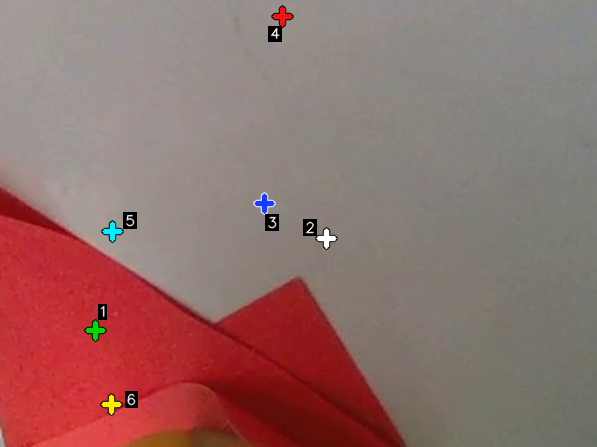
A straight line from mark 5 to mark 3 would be 2.8cm long.
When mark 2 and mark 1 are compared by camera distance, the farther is mark 1.
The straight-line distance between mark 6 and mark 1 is 1.2cm.
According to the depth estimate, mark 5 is 9.2cm from the camera.
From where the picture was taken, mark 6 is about 10.6cm away.
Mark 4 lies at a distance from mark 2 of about 1.9cm.
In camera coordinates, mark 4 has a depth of 6.1cm.
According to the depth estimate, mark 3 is 7.1cm from the camera.
